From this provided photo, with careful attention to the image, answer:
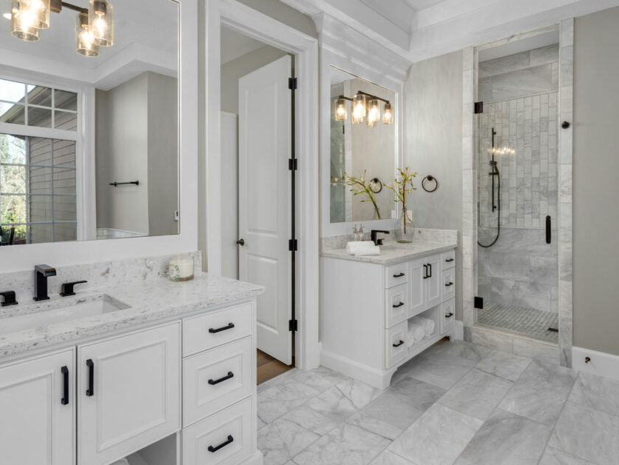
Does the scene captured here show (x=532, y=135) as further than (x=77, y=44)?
Yes

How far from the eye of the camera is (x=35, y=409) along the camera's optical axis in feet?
3.79

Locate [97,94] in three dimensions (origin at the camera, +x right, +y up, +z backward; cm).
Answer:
(-97, 63, -177)

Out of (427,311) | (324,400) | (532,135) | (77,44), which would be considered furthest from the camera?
(532,135)

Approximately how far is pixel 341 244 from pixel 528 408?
5.35 feet

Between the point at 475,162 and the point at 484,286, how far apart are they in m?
1.82

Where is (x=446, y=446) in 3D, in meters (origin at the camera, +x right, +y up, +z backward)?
(0.71, -1.11, -2.06)

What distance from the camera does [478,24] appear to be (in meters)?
3.16

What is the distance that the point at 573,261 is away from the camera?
9.73ft

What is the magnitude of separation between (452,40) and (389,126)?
86 centimetres

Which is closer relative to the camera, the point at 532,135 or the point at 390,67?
the point at 390,67

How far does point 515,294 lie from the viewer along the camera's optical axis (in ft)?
14.5

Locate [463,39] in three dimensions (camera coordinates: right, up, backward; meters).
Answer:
(1.30, 1.63, -3.30)

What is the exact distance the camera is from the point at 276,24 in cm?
258

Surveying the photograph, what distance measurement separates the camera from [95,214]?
1785mm

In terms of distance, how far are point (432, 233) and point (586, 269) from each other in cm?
120

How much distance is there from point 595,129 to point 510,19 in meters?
1.04

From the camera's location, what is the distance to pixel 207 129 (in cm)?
219

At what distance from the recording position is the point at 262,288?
1802mm

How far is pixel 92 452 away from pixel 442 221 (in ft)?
10.3

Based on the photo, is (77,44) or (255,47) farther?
(255,47)

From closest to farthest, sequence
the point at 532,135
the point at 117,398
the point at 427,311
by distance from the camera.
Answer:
the point at 117,398 < the point at 427,311 < the point at 532,135

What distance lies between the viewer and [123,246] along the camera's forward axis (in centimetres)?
189
